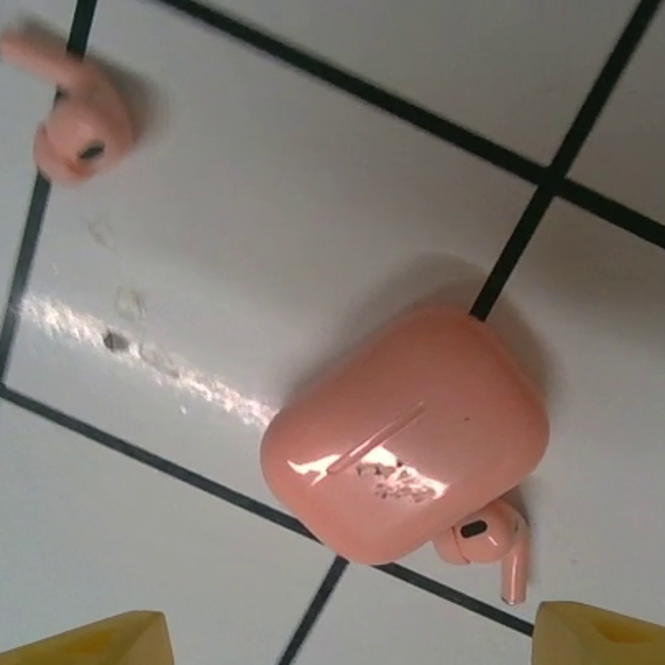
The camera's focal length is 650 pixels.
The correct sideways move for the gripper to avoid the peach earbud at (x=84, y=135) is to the right.
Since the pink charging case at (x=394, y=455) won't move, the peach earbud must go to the right in the image to meet it.
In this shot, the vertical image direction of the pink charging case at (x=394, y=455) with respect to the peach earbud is down.
